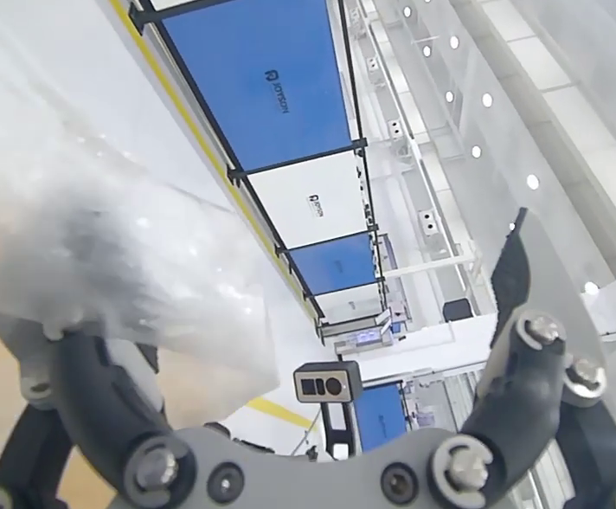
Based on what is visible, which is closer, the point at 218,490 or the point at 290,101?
the point at 218,490

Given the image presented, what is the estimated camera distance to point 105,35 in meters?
1.78

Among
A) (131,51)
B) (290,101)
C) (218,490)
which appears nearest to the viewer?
(218,490)

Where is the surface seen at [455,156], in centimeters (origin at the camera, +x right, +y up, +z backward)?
(272.1, 179.8, -739.0)

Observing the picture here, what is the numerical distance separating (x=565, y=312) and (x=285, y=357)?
13.349 feet

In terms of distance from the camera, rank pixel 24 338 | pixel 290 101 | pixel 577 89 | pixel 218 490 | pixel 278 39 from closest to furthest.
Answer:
pixel 218 490, pixel 24 338, pixel 278 39, pixel 290 101, pixel 577 89

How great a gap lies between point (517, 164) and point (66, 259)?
7092mm

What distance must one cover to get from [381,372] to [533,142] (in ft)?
13.50

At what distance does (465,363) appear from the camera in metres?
5.82

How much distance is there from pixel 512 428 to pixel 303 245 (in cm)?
427.4

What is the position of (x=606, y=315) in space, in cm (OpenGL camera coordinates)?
(359.2, -74.9, -497.3)

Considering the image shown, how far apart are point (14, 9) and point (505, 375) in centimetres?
175.8

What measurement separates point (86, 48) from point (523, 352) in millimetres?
2043

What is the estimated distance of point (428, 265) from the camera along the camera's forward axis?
6.76 m

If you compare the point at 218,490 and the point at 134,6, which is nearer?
the point at 218,490

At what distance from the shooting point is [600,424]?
7.7 cm

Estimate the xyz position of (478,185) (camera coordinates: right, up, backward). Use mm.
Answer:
(3001, 1205, -7136)

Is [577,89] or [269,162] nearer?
[269,162]

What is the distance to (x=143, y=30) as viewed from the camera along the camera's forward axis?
2155 mm

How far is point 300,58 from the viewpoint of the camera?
2.45 metres

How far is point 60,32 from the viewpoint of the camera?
4.846ft

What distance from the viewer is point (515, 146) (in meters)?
6.23

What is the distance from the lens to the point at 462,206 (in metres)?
7.17
